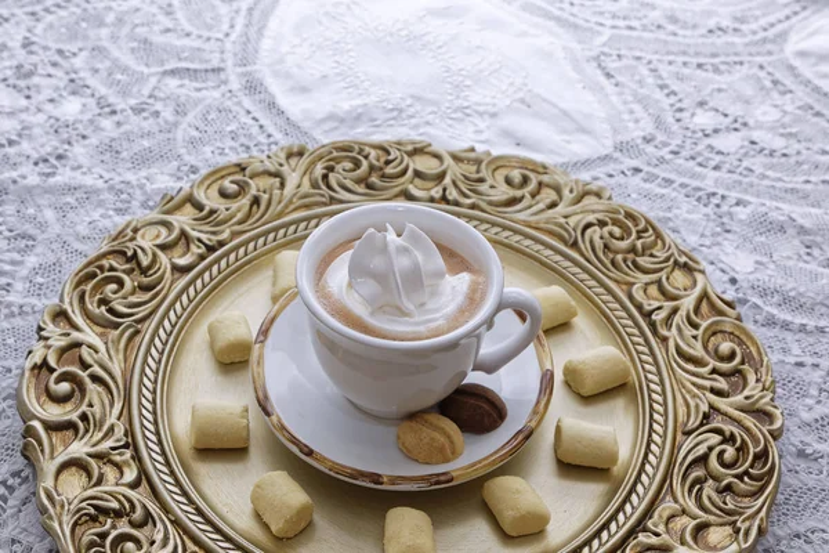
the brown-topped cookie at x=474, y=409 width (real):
29 mm.
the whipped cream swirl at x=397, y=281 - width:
59 mm.
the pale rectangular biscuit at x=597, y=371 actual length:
30 mm.
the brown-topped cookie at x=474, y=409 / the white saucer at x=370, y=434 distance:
46 mm.
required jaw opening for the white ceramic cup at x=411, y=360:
89 mm.
